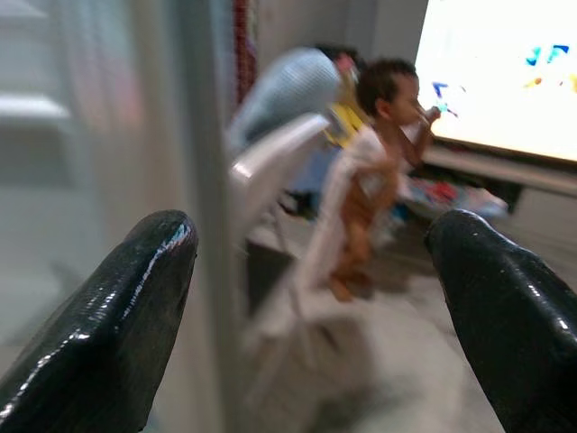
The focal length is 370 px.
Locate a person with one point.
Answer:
[369, 171]

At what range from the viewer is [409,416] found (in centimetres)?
90.7

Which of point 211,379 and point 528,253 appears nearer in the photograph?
point 528,253

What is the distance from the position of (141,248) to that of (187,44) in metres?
0.183

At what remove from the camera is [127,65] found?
0.193 meters

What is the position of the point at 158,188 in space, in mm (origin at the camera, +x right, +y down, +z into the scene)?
(-84, -17, 233)

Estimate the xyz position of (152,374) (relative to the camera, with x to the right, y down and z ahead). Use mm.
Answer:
(-27, 32, 71)

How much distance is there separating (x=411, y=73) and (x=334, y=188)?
386 mm

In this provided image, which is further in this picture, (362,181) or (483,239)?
(362,181)

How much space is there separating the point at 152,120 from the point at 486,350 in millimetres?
197

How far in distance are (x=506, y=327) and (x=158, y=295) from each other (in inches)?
2.71

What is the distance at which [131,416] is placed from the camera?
6.4cm

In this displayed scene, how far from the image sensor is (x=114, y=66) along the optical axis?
19.9cm

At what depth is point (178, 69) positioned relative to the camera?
0.214 m

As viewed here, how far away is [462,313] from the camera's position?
0.085 m

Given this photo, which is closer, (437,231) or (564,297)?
(564,297)

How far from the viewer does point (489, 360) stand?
0.243 ft

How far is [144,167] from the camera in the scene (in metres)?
0.220
